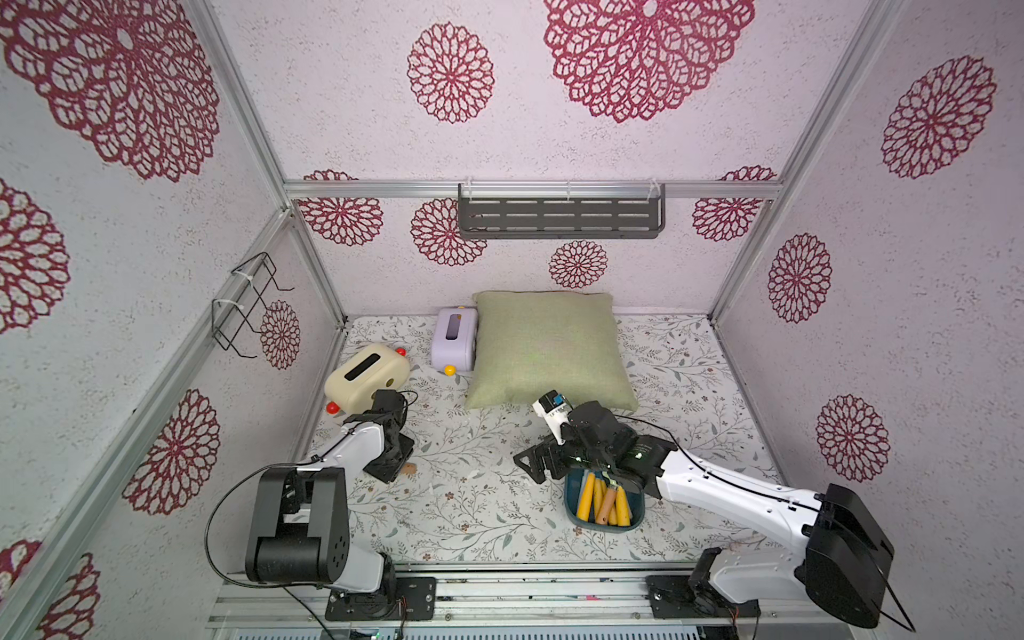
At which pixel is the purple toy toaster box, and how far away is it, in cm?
(456, 333), 106.1 cm
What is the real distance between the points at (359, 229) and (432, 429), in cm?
56.0
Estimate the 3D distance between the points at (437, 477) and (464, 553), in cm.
17.9
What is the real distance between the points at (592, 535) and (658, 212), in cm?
74.9
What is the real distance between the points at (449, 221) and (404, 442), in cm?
57.4
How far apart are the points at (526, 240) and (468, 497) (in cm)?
67.6
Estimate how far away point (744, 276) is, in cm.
113.2
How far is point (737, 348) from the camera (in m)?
1.182
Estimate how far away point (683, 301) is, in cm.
125.2
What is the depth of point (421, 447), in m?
0.962
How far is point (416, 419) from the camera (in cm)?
101.3
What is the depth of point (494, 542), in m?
0.824
